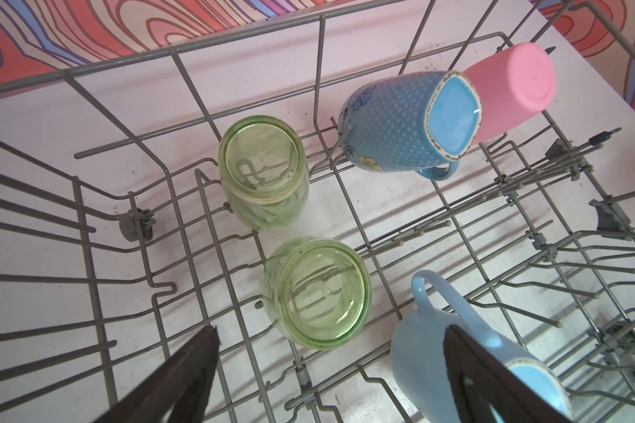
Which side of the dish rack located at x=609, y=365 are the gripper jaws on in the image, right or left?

left

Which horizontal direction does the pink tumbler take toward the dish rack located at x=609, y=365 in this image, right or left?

right

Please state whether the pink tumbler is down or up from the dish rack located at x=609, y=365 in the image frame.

up

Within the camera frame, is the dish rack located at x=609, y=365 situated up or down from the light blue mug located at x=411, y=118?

down

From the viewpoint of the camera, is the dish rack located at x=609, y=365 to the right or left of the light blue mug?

right

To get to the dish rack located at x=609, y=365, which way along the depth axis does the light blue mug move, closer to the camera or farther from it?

farther

